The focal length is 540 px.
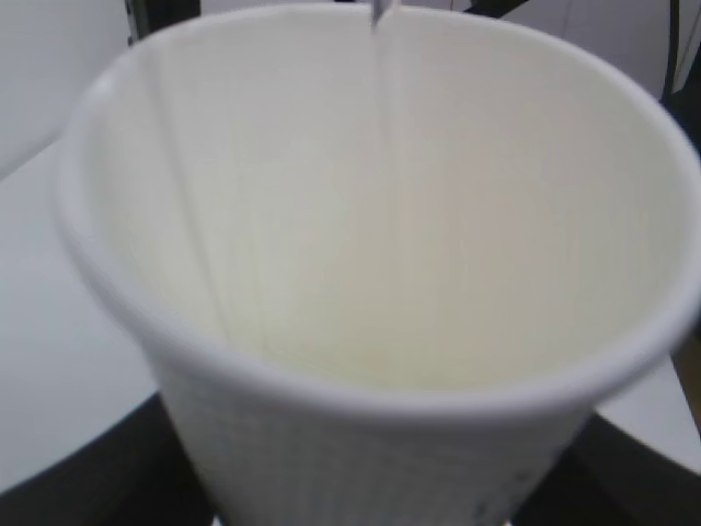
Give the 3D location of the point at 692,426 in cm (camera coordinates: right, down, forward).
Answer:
(20.4, 10.9, 32.5)

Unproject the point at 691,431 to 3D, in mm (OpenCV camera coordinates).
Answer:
(202, 110, 322)

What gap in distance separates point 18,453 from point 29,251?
204 millimetres

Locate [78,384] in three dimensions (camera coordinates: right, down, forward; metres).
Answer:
(-0.176, 0.090, 0.351)

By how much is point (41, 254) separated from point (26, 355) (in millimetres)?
118

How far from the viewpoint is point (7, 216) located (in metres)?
0.50

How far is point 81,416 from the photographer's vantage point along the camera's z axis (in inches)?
13.06

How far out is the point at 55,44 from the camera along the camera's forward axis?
586 mm

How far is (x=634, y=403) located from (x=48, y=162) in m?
0.58

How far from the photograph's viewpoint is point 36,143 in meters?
0.59

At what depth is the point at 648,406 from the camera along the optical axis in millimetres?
336

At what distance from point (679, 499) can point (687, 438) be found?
31.8cm

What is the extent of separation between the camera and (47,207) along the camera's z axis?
0.51 meters

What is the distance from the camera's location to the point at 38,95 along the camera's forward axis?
0.58 meters

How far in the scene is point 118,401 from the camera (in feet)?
1.12

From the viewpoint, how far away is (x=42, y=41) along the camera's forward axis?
22.44 inches

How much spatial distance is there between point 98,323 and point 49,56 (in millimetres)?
350
